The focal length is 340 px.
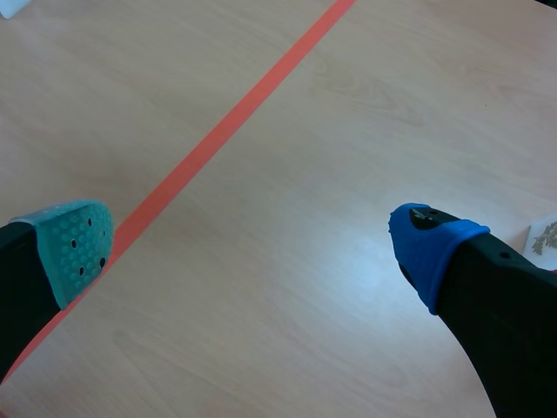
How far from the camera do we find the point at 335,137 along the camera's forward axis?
35.1 centimetres

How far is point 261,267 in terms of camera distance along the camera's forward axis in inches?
11.45

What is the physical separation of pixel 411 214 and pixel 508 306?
0.04m

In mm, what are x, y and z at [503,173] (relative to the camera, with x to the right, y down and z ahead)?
(228, -35, 349)

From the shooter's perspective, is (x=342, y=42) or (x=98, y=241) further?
(x=342, y=42)

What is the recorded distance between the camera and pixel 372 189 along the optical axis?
1.083ft

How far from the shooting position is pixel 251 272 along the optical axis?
28.9 centimetres

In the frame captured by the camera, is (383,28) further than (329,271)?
Yes

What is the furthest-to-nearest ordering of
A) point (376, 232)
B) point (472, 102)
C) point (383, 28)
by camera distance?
point (383, 28), point (472, 102), point (376, 232)

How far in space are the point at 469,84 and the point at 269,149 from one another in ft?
0.84

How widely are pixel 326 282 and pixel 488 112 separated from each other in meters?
0.28

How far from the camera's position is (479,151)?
1.173 feet

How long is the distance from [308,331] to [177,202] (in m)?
0.16

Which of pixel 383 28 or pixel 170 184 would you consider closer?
pixel 170 184

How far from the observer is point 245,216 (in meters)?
0.31

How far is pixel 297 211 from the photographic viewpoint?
1.033 ft

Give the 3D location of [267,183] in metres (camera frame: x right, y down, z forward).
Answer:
(-0.015, -0.023, 0.324)

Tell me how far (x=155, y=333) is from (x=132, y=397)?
45mm

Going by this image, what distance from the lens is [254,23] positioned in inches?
16.19

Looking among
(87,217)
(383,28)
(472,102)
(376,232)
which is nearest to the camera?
(87,217)

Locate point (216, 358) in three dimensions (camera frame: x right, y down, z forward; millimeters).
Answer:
(-52, 116, 260)

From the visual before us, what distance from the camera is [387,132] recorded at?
0.36 m

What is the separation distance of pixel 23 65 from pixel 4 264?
0.40m
